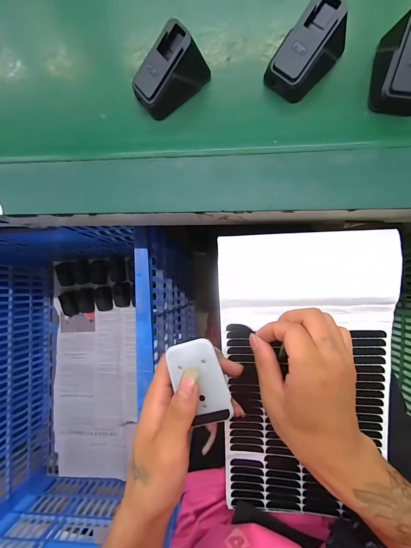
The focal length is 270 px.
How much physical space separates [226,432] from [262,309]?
150mm

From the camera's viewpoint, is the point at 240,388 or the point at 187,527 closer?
the point at 240,388

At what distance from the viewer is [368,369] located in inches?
10.52

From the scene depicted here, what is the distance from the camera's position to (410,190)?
22.9cm

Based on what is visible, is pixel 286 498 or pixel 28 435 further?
pixel 28 435

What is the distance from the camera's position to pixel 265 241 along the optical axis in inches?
10.64

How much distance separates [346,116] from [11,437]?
0.911 m

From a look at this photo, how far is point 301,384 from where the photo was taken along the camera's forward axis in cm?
20.6

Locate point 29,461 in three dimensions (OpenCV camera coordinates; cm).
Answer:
(-46.2, 49.3, 69.8)

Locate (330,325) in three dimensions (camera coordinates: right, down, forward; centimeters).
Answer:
(11.0, 4.5, 23.3)

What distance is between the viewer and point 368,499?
203 millimetres

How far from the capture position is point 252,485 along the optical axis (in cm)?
30.1

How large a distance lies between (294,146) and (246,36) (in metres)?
0.119

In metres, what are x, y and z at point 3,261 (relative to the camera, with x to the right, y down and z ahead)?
(-0.480, -0.030, 0.631)

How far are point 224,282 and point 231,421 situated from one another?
0.527 ft

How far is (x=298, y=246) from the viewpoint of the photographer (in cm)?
26.8

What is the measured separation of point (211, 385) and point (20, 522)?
0.743 metres

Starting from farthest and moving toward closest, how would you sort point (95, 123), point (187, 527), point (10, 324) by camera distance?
point (95, 123) > point (10, 324) > point (187, 527)

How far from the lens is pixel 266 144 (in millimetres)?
246

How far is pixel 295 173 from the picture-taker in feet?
0.768

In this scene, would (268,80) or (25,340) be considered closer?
(268,80)

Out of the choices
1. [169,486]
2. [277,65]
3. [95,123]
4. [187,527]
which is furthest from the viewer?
[95,123]

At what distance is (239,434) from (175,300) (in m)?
0.298
